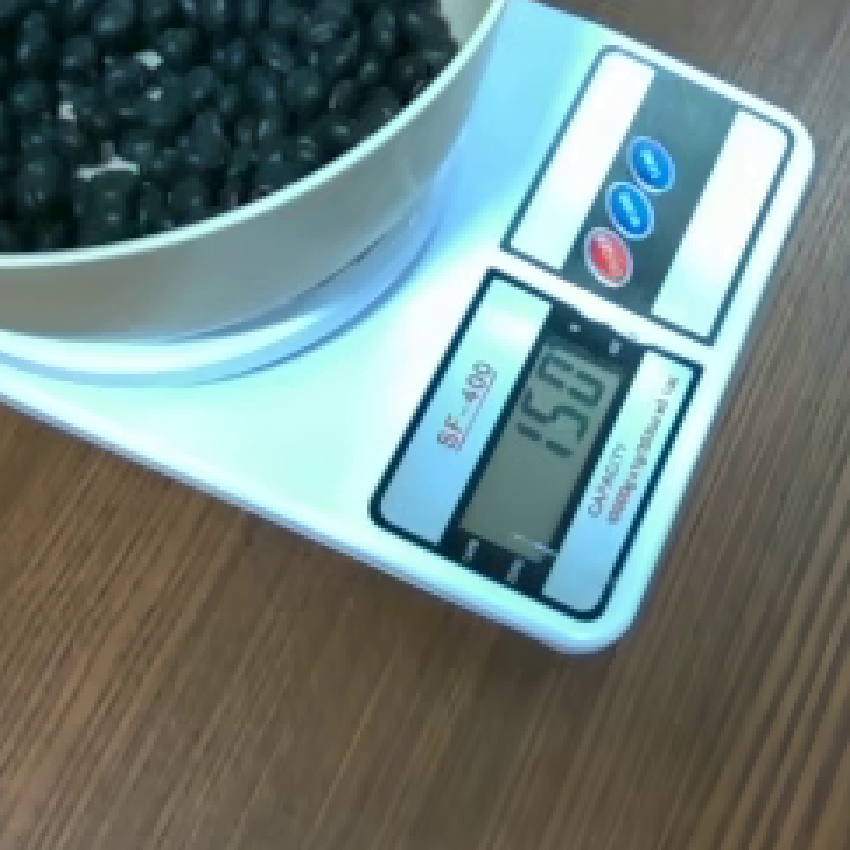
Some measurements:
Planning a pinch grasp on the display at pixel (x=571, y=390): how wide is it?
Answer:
2.1 centimetres
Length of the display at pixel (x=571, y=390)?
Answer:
5.1 centimetres
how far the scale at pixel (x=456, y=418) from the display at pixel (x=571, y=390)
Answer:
2.8 centimetres
